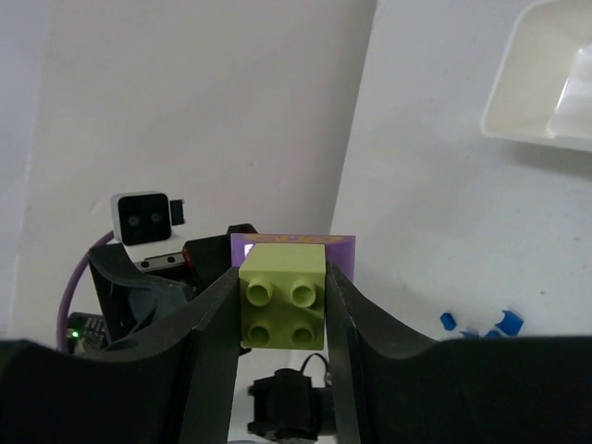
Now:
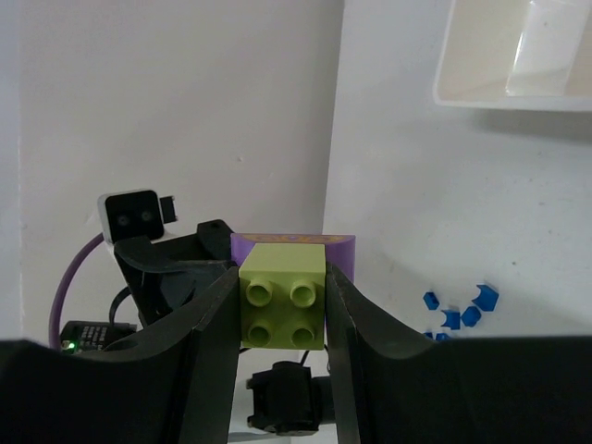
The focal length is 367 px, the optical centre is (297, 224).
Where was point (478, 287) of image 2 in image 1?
[502, 312]
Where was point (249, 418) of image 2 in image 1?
[249, 425]
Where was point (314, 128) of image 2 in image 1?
[328, 140]
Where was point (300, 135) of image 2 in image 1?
[313, 146]
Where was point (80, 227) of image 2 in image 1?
[85, 215]
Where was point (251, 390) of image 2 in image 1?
[252, 397]
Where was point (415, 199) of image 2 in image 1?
[437, 221]
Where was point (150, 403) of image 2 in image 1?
on the gripper
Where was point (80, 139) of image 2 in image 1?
[95, 126]
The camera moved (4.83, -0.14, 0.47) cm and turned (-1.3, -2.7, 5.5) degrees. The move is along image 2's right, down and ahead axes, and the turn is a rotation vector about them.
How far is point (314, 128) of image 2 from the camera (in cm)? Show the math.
In image 1: (328, 140)
Lens distortion: small
Without the rotation = (328, 140) rotated by (1.3, 2.7, -5.5) degrees = (337, 127)
Shift in x = 337 - 314 = 23 px
Pixels from centre = 337 - 297 = 40 px
Depth = (focal length * move right - pixels from centre * move ahead) / shift = (367 * 4.83 - 40 * 0.47) / 23 = (1772.61 - 18.8) / 23 = 1753.81 / 23 = 76.3 cm
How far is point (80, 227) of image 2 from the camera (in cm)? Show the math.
In image 1: (85, 215)
Lens distortion: small
Without the rotation = (85, 215) rotated by (1.3, 2.7, -5.5) degrees = (107, 226)
Shift in x = 107 - 80 = 27 px
Pixels from centre = 107 - 297 = -190 px
Depth = (focal length * move right - pixels from centre * move ahead) / shift = (367 * 4.83 - (-190) * 0.47) / 27 = (1772.61 - (-89.3)) / 27 = 1861.91 / 27 = 69.0 cm
